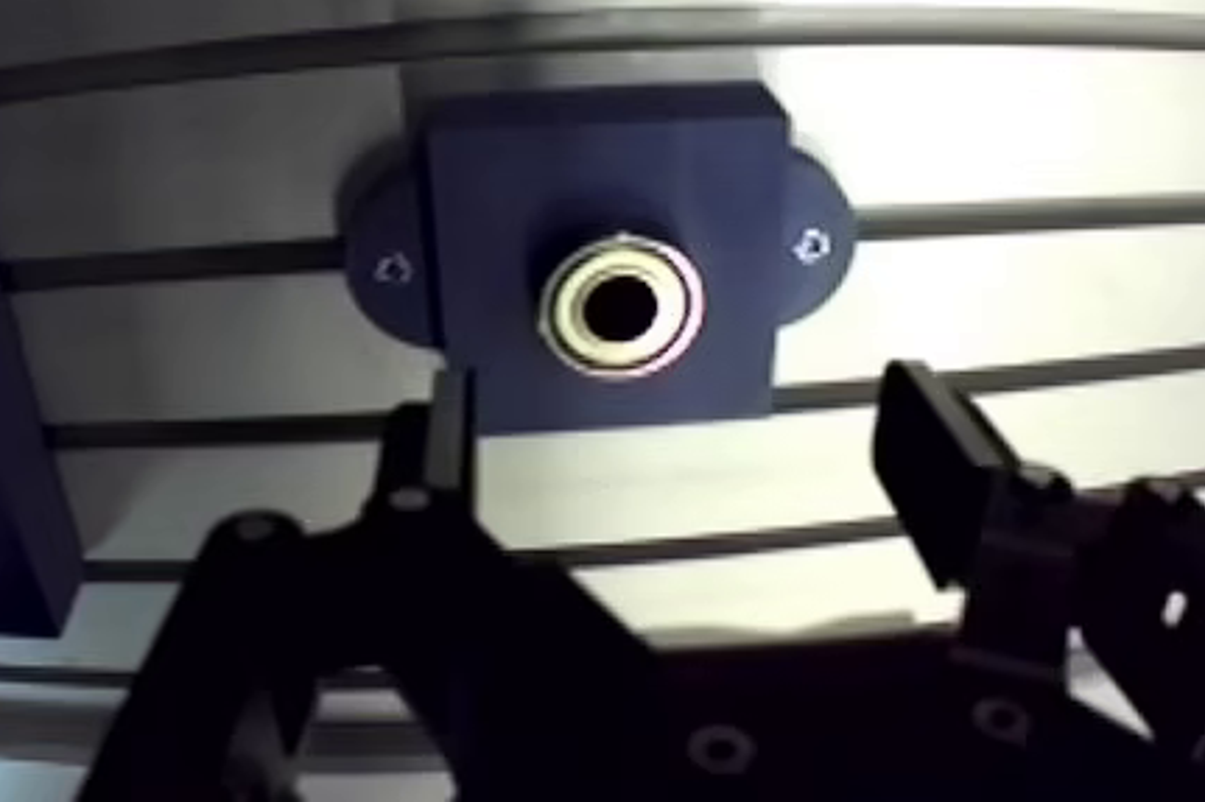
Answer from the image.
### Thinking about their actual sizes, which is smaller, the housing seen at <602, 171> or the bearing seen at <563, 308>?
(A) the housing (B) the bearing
(B) the bearing

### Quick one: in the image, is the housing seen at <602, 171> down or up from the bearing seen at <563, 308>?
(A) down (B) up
(B) up

